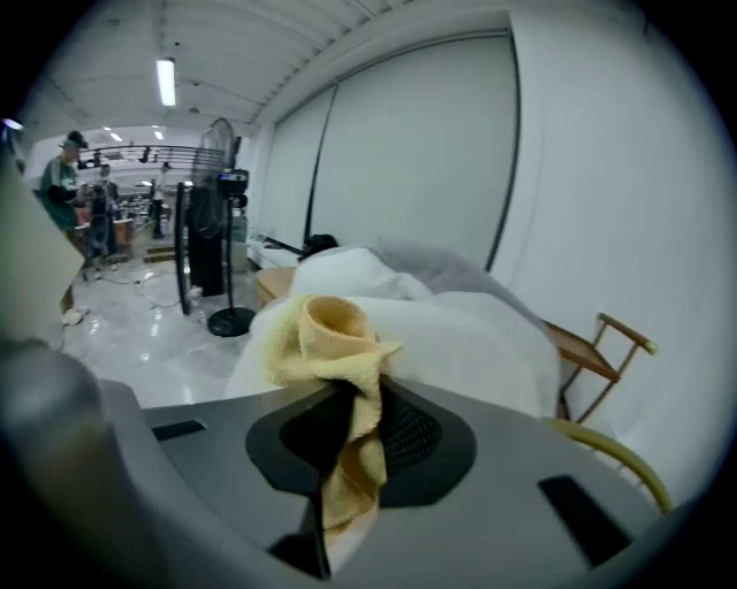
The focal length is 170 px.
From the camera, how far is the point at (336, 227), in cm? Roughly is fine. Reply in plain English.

The distance from the camera to the point at (336, 227) comes out to 153 centimeters.

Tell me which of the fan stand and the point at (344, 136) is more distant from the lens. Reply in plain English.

Between the fan stand and the point at (344, 136), the greater distance from the camera belongs to the point at (344, 136).

